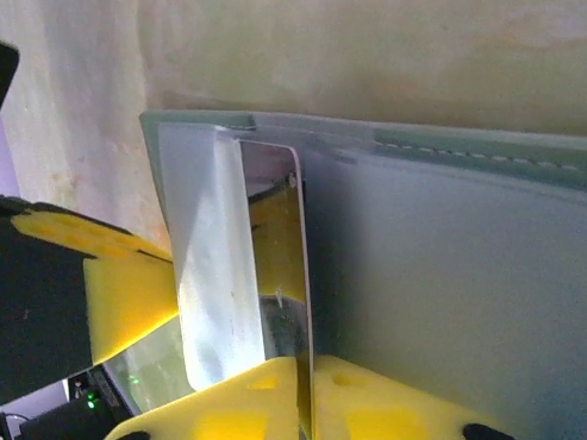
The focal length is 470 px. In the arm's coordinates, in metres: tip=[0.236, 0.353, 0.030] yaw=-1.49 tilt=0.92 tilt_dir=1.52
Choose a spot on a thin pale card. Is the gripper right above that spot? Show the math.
Thin pale card: pixel (235, 268)
Spot straight below the gripper: (355, 351)
Offset right in the picture ≈ -0.034 m
Offset up in the picture ≈ 0.010 m
Picture right, in the arm's axes = (cos(yaw), sin(yaw)) = (cos(-1.49), sin(-1.49)) = (0.081, -0.997)
Picture up, in the arm's axes = (-sin(yaw), cos(yaw)) = (0.997, 0.081)
Move = offset right · picture right + offset up · picture up = -0.034 · (0.081, -0.997) + 0.010 · (0.997, 0.081) = (0.007, 0.035) m
New position = tip + move = (0.236, 0.353) + (0.007, 0.035) = (0.243, 0.388) m
Length of the move = √(0.007² + 0.035²) = 0.036 m
Lined up (within 0.02 m)? 0.036 ≥ 0.02, so no
